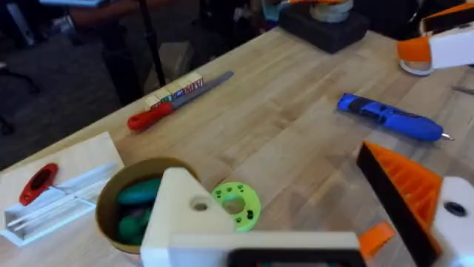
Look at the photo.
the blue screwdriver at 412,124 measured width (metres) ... 0.05
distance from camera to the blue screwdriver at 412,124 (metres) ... 0.54
